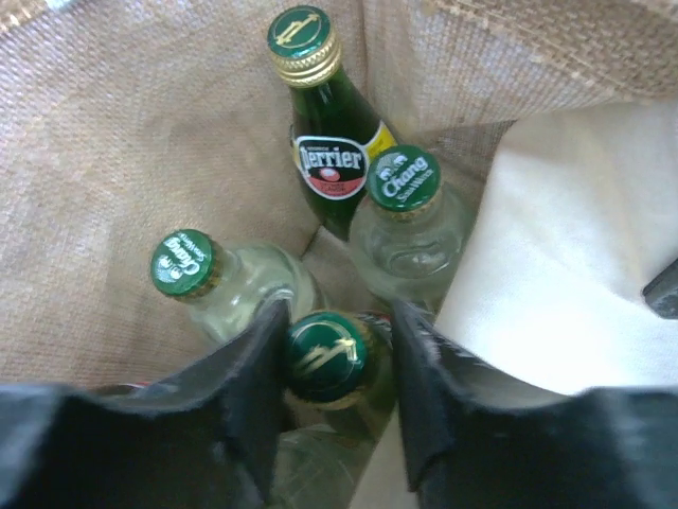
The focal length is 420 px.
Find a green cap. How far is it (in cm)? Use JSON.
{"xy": [404, 175], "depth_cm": 15.0}
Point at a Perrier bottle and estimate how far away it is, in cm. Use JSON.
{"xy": [337, 135], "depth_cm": 19.4}
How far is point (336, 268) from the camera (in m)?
0.319
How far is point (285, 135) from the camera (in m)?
0.237
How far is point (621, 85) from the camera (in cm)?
9.6
